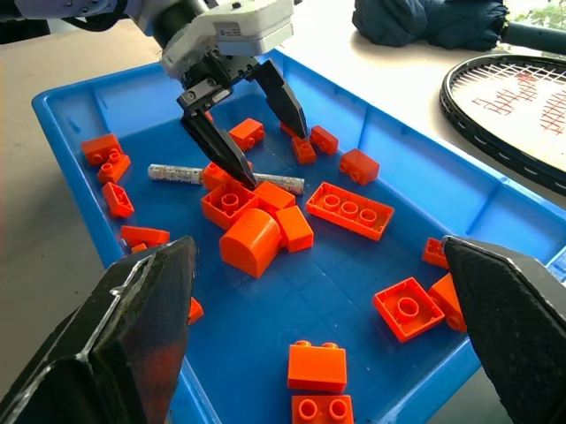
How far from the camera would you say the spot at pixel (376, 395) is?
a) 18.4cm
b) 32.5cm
a
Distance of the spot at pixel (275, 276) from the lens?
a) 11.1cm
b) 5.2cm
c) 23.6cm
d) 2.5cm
c
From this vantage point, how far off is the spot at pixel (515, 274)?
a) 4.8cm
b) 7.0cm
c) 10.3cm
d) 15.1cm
b
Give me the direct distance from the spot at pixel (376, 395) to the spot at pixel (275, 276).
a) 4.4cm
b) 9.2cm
b
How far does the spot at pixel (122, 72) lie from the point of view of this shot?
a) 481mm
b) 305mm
b
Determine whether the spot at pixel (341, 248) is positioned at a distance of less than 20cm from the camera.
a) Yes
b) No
b
